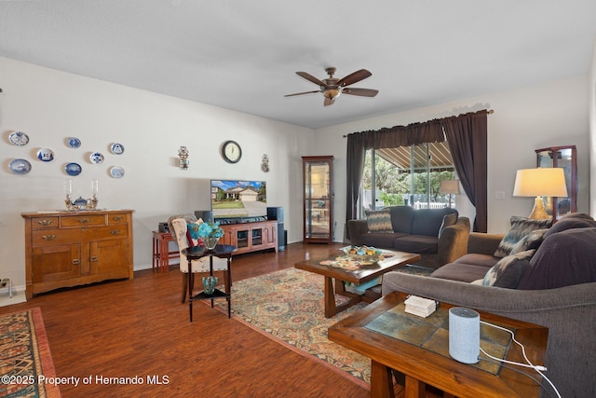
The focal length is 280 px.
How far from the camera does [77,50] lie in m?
3.11

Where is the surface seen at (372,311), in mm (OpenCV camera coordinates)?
(356, 534, 1345)

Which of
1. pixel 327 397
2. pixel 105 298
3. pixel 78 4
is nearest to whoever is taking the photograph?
pixel 327 397

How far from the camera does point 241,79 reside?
3.93 m

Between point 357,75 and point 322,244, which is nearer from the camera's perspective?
point 357,75

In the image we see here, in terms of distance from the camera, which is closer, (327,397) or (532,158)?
(327,397)

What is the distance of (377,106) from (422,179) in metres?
1.62

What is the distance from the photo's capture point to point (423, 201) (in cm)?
541

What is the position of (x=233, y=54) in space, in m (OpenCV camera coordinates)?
(-0.73, -1.63, 3.19)

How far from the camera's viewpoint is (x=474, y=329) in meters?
0.92

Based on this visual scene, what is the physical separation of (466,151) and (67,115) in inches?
231

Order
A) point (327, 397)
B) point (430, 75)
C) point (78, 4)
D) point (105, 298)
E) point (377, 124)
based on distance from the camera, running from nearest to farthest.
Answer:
point (327, 397), point (78, 4), point (105, 298), point (430, 75), point (377, 124)

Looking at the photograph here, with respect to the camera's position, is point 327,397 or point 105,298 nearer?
point 327,397

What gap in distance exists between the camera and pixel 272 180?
20.2ft

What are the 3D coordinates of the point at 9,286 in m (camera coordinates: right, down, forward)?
(-3.29, 1.00, 3.23)

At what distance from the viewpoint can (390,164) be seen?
5.89 meters

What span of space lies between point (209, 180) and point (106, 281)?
2.19 meters

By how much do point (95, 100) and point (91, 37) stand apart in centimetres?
129

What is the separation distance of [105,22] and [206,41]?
0.88 m

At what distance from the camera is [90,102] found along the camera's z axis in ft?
12.7

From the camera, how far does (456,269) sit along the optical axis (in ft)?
8.35

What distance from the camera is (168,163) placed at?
15.2ft

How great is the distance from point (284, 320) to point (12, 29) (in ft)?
12.4
